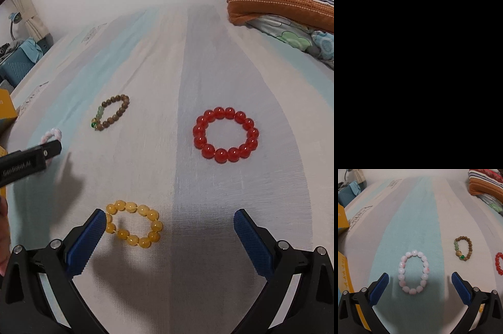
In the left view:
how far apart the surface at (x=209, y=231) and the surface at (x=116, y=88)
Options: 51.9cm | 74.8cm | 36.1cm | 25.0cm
25.0cm
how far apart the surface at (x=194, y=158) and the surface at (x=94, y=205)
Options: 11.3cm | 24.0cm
11.3cm
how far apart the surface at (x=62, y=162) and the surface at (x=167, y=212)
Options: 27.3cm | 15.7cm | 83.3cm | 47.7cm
15.7cm
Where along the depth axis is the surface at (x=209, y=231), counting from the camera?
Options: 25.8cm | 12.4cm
12.4cm
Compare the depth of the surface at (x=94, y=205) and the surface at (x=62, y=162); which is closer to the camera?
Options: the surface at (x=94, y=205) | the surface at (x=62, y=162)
the surface at (x=94, y=205)
